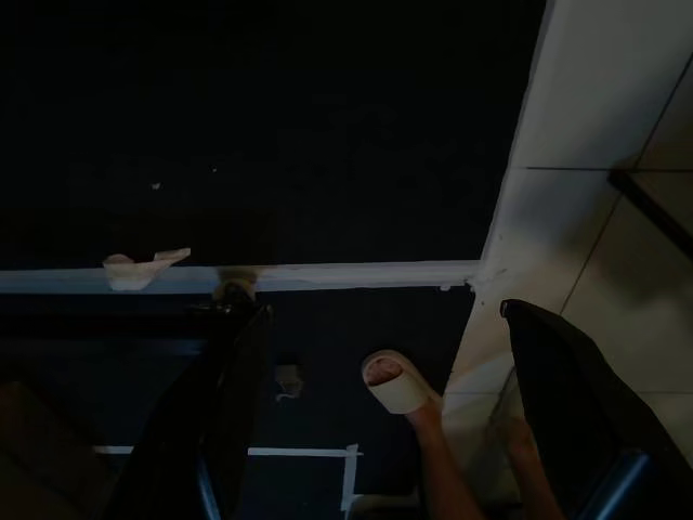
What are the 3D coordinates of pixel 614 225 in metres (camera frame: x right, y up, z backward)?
(0.414, 0.043, -0.681)

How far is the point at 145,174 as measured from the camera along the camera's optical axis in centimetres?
53.4

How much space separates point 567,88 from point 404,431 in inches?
27.98

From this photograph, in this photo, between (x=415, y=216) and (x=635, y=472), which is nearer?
(x=635, y=472)

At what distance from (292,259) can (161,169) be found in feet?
0.68

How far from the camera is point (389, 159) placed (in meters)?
0.54

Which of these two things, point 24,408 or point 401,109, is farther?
point 24,408

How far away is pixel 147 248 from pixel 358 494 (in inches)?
31.35

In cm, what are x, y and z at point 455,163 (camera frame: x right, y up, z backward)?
(13.7, 11.5, -55.8)

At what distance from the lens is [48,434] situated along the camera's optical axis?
85.1cm

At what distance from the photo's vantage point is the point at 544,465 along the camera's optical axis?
0.288ft

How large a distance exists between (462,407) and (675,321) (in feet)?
1.41

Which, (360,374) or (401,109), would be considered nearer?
(401,109)

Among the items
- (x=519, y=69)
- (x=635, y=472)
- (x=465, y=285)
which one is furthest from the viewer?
(x=465, y=285)

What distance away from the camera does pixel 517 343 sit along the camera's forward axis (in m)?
0.10

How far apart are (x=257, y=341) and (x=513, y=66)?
50.3 centimetres

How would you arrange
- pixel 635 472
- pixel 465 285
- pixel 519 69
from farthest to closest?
pixel 465 285, pixel 519 69, pixel 635 472

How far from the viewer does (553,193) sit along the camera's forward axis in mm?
630

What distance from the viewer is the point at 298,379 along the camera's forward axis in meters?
0.80

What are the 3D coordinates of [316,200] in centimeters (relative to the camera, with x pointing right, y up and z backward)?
(-3.9, 6.8, -56.9)

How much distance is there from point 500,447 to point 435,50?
88.0cm

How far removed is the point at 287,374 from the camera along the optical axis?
78.9cm

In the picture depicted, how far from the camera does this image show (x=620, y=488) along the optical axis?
67 millimetres
